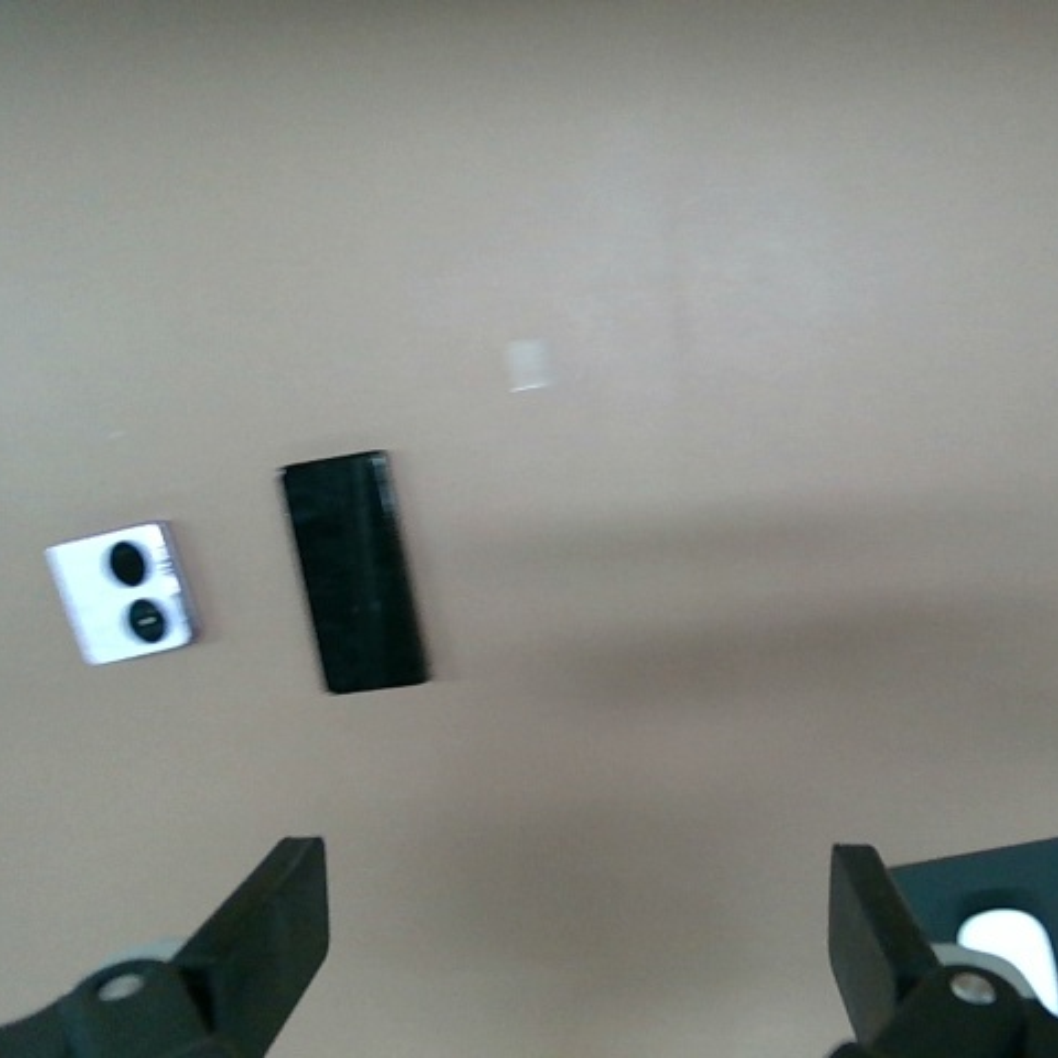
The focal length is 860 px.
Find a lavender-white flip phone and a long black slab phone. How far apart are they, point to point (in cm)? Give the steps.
Lavender-white flip phone: at (122, 596), depth ≈ 56.8 cm
Long black slab phone: at (353, 576), depth ≈ 56.3 cm
Gap in the image plane ≈ 15.8 cm
Depth gap = 56.8 − 56.3 = 0.5 cm
Straight-line distance = √(gap in the image plane² + depth gap²) = √(15.8² + 0.5²) = 15.8 cm
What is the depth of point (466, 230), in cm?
52.4
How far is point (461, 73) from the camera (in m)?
0.507
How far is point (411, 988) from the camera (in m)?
0.621
